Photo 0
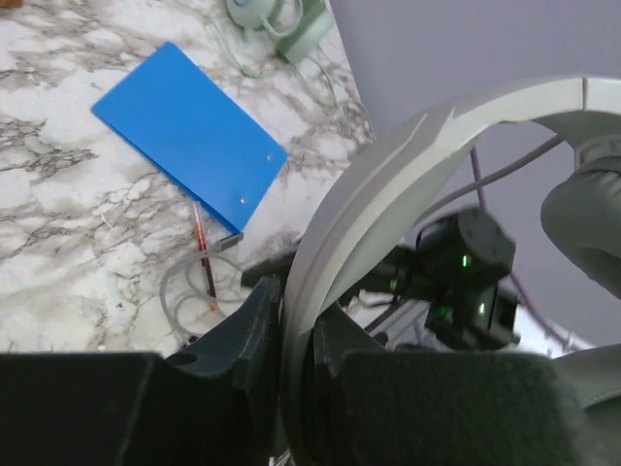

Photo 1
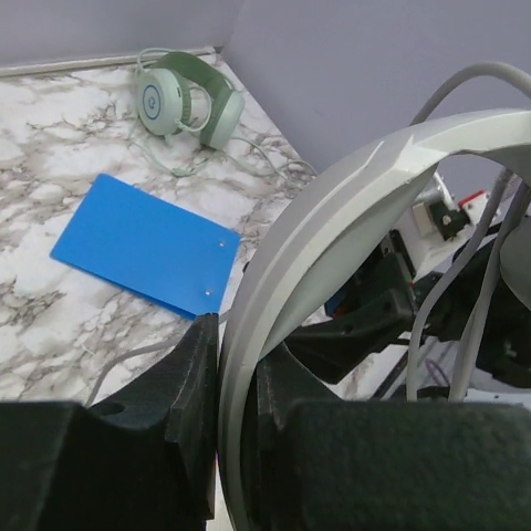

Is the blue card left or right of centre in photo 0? Left
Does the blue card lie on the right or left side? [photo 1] Left
